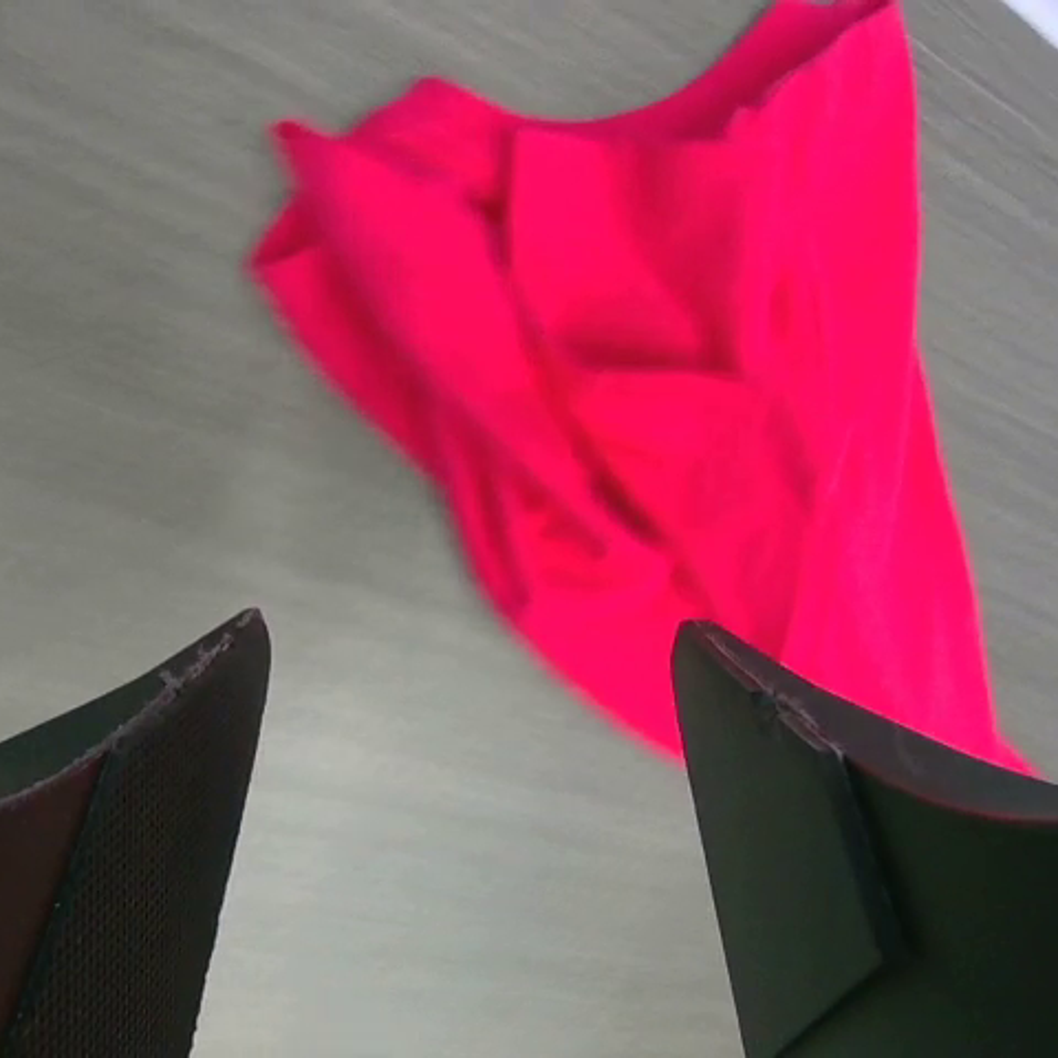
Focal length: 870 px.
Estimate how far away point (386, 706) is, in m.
0.275
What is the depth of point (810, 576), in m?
0.316
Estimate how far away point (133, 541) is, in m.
0.243
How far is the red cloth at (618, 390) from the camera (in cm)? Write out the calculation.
Real size ≈ 22.0 cm
Endpoints: (574, 124), (678, 752)
Size in the image = √((678 - 574)² + (752 - 124)²) = 637 px
Depth = focal length · real size / size in the image = 870 · 22.0 / 637 = 30.0 cm
